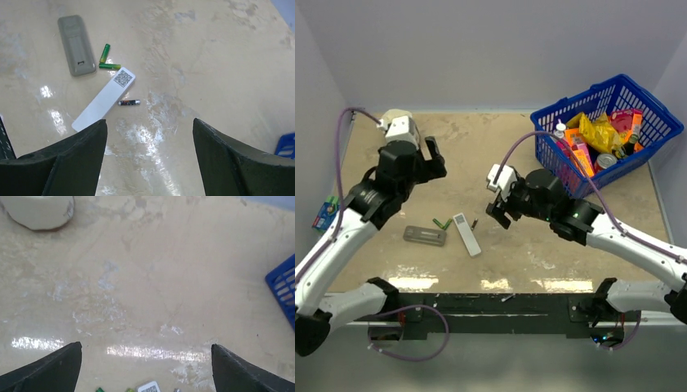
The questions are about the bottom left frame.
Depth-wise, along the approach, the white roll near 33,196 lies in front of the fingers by 25.6 cm.
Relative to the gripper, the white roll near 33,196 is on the left.
